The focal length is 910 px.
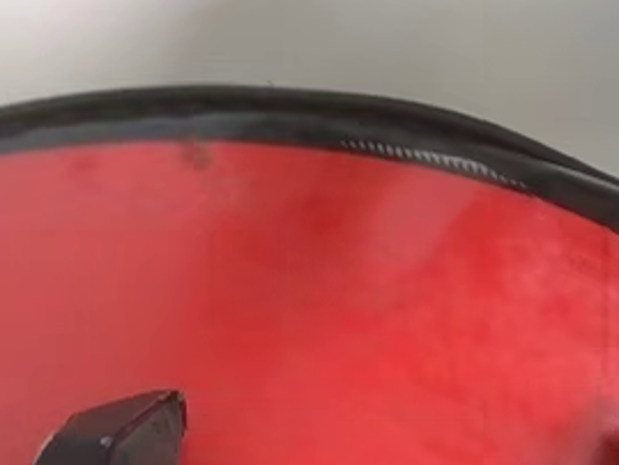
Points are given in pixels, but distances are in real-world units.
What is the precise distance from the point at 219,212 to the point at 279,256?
1.4 centimetres

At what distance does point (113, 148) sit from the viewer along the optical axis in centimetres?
15.4

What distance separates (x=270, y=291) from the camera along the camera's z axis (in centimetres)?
12.6

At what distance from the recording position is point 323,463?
0.343 ft

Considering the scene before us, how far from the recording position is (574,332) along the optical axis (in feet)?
0.37

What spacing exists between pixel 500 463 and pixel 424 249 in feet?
0.12

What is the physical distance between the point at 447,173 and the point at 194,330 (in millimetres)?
46

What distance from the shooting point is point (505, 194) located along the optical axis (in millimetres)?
135

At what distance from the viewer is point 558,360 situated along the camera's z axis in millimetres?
111

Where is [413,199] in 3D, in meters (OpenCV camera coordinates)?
(0.015, -0.005, 0.136)

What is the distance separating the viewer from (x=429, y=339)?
0.12 m

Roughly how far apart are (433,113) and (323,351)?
0.05m

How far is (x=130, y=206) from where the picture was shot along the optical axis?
5.53 inches

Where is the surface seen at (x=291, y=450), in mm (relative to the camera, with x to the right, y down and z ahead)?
(-3, 26, 106)

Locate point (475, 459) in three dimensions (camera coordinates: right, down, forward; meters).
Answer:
(0.019, 0.027, 0.103)

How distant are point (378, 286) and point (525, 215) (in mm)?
25

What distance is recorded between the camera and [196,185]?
14.3 centimetres
